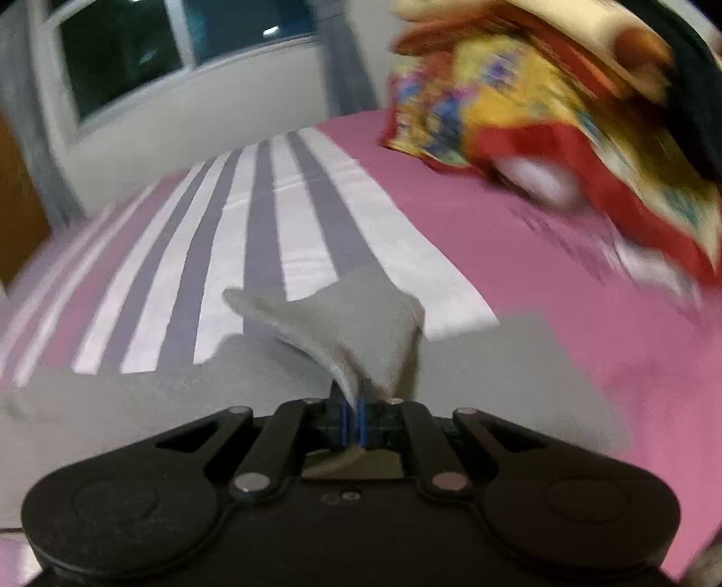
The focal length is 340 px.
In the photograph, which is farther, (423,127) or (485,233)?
(423,127)

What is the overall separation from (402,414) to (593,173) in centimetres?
38.5

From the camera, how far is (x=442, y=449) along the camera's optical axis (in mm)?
70

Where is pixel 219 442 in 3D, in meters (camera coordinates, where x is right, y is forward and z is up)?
(-0.033, 0.070, -0.031)

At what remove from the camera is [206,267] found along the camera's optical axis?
41.3 centimetres

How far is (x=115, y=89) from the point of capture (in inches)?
48.59

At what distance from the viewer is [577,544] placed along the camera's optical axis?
0.034 metres

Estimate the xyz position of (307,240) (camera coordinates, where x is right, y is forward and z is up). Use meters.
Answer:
(-0.064, 0.412, 0.089)

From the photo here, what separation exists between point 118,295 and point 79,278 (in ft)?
0.883

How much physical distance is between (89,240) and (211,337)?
836 mm

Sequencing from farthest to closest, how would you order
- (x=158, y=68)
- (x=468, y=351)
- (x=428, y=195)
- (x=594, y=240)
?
1. (x=158, y=68)
2. (x=428, y=195)
3. (x=594, y=240)
4. (x=468, y=351)

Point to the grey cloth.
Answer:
(343, 324)

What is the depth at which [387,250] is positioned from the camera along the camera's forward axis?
0.366 m

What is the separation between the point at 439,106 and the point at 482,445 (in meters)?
0.640

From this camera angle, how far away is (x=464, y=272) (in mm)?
317

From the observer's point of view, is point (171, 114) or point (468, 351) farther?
point (171, 114)

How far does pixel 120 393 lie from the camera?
0.259 m

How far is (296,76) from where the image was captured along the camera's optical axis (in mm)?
1544
